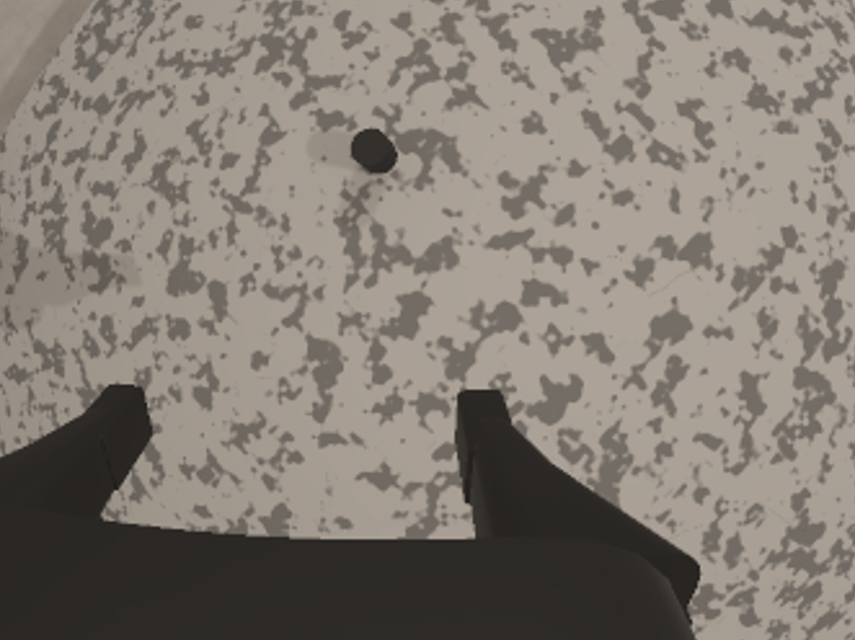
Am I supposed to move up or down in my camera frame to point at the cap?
Up.
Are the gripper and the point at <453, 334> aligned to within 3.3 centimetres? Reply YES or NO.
NO.
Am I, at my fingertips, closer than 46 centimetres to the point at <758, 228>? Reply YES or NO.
YES.
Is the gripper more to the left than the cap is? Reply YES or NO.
YES.
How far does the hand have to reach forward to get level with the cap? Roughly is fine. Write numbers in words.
Thirteen centimetres.
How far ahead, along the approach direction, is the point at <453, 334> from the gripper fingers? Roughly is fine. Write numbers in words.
Eleven centimetres.
